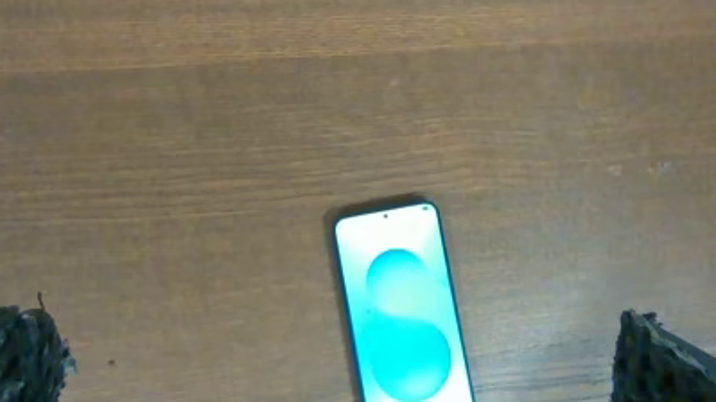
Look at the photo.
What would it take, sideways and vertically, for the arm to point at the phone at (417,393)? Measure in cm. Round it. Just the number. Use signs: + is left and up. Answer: -5, -25
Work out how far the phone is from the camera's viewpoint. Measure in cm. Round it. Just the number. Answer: 39
